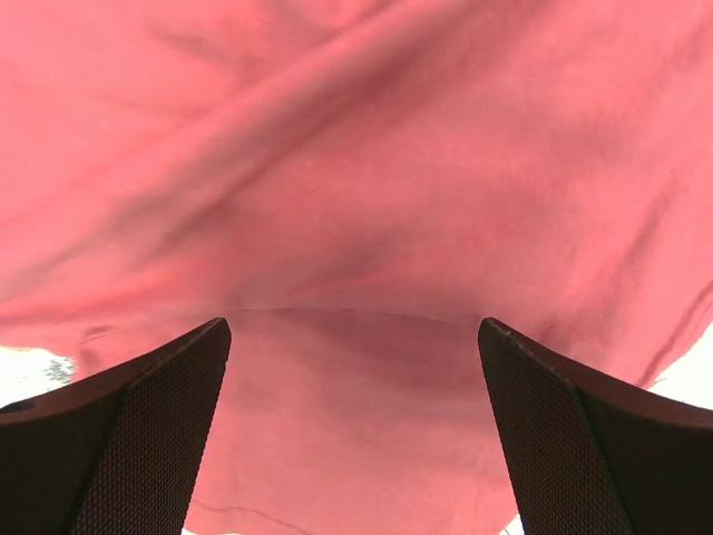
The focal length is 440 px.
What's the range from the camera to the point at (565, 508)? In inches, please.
3 inches
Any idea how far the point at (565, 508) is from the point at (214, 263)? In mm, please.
135 millimeters
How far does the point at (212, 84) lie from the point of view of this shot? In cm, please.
14 centimeters
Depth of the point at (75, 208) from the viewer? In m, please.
0.17 meters
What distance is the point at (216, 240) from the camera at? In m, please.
0.16 meters
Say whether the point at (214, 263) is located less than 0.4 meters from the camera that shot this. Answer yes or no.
Yes
